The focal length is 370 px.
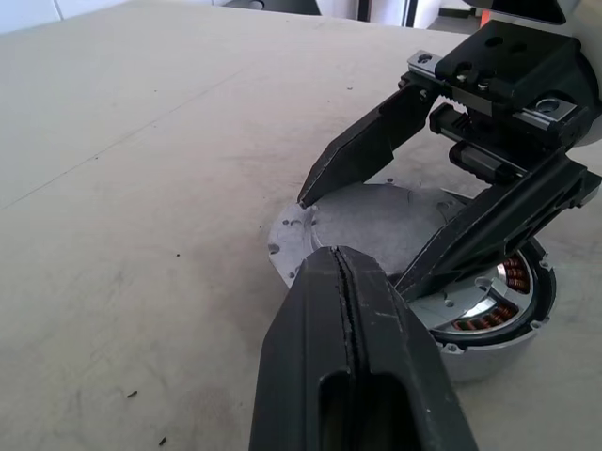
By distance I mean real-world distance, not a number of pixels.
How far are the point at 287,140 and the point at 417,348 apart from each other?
237 millimetres

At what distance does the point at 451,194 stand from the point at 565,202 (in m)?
0.051

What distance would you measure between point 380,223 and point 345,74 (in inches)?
11.31

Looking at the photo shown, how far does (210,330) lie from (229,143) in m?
0.162

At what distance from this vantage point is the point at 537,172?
0.122m

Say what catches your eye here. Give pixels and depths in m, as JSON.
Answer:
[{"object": "motor housing", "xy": [499, 315], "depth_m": 0.132}]

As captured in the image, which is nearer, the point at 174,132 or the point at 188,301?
the point at 188,301

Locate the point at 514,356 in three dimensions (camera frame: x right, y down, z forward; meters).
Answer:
(0.079, 0.048, 0.135)

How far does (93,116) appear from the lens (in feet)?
1.034

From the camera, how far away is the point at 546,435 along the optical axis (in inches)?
4.79

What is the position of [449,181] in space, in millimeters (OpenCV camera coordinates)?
(96, -29, 237)

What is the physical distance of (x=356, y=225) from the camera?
157mm

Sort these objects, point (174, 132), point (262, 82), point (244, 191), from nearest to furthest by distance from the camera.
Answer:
point (244, 191) < point (174, 132) < point (262, 82)

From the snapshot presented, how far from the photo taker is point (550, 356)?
144 millimetres

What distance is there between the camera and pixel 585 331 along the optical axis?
15.2 centimetres

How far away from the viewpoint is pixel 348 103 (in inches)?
13.11

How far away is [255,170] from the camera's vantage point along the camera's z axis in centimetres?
24.8
